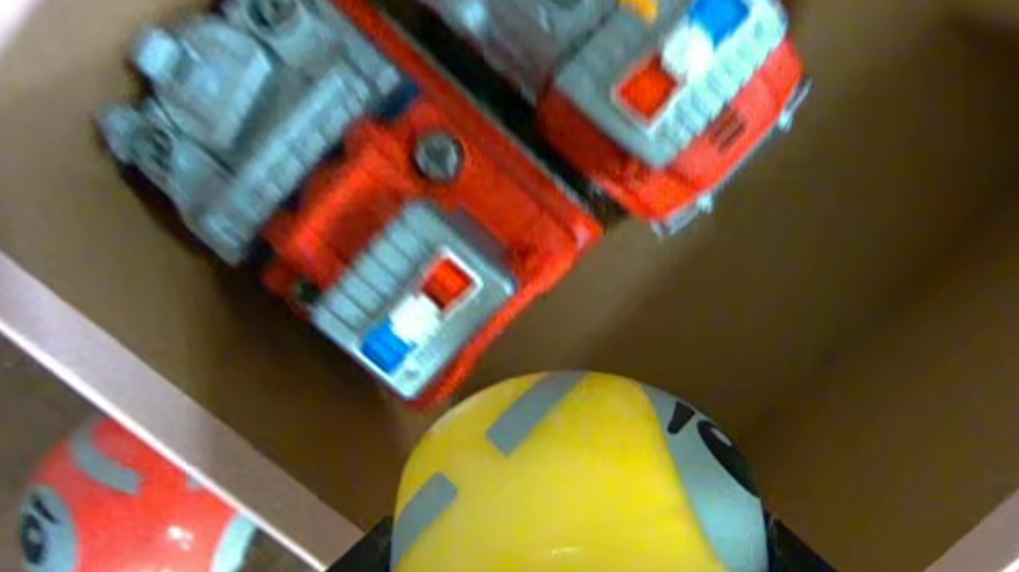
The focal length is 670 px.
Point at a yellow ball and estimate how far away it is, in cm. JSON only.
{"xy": [579, 548], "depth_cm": 7.3}
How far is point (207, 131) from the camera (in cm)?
13.7
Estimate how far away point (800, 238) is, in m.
0.206
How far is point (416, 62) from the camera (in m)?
0.153
